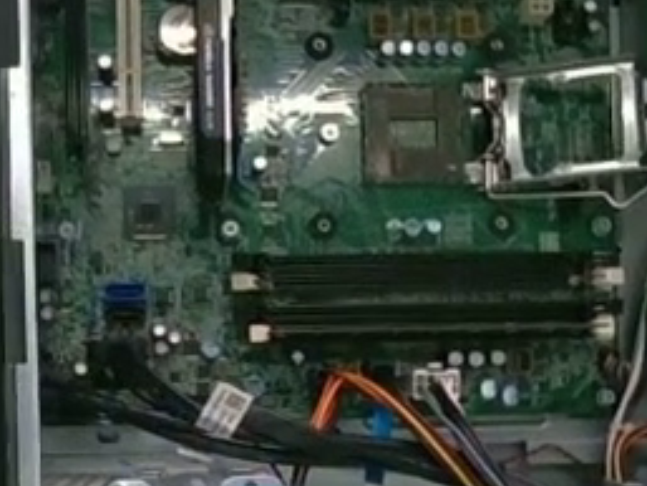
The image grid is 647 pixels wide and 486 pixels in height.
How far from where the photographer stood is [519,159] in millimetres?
429

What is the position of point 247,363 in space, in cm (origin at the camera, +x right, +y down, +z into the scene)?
(-3.1, 4.9, 40.5)

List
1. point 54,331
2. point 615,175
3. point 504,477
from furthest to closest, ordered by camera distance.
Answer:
point 615,175 → point 54,331 → point 504,477

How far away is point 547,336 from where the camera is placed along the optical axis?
423mm

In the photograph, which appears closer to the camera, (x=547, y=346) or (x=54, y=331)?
(x=54, y=331)

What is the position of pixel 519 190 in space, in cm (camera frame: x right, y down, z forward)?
(8.1, -2.1, 43.4)

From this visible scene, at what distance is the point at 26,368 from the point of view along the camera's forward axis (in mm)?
248

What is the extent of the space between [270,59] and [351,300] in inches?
4.17

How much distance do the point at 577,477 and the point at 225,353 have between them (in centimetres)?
16.0

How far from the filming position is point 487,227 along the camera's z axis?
430 millimetres

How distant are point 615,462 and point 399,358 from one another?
0.098 metres

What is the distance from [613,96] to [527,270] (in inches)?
3.16

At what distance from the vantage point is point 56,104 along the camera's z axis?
0.410m

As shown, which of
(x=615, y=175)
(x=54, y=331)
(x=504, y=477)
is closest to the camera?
(x=504, y=477)

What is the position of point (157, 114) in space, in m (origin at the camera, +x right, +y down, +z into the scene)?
(-0.068, -0.052, 0.415)

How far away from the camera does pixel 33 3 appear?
0.415 meters

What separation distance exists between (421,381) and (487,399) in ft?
0.128

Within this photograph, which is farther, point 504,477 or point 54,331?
point 54,331

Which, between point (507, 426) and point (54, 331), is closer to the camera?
point (54, 331)

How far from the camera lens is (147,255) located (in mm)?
407

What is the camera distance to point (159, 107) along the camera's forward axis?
0.415 meters

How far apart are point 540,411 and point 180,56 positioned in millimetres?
209

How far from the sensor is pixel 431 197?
1.406ft
